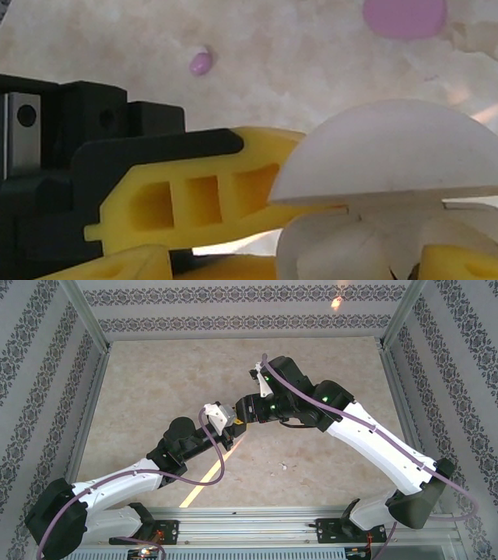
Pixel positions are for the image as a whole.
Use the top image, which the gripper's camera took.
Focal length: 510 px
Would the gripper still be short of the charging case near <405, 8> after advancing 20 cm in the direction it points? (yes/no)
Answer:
yes
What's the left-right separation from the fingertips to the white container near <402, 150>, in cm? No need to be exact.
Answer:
right 2 cm
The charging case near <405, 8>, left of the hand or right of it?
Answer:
right
